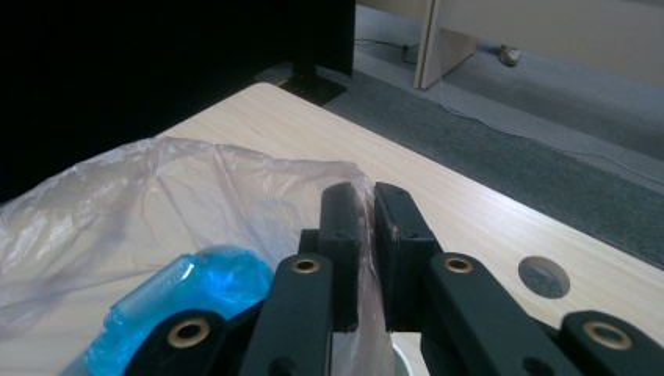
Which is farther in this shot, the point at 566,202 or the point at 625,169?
the point at 625,169

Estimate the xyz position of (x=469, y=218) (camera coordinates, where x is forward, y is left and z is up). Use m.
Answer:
(0.406, -0.166, -0.035)

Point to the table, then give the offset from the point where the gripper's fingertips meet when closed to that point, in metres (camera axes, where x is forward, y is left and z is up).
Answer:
[470,212], offset (0.300, -0.161, -0.020)

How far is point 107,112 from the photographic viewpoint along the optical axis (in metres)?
1.08

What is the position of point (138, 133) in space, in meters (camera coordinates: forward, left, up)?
(1.214, 0.690, 0.199)

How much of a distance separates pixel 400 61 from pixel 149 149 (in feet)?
6.34

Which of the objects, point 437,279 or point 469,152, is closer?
point 437,279

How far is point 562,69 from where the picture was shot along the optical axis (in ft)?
5.94

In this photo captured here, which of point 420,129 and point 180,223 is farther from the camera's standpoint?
point 420,129

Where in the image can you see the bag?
(194,195)

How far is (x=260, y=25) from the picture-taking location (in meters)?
1.36

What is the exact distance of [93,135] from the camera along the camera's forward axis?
1.08 m

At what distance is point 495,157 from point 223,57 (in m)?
1.16

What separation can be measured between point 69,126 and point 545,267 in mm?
1230

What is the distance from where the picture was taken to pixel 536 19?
4.002 feet

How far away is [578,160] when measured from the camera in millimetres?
1356

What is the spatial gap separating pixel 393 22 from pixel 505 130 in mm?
1181

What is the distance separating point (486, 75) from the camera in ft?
5.89

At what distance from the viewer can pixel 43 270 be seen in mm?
163
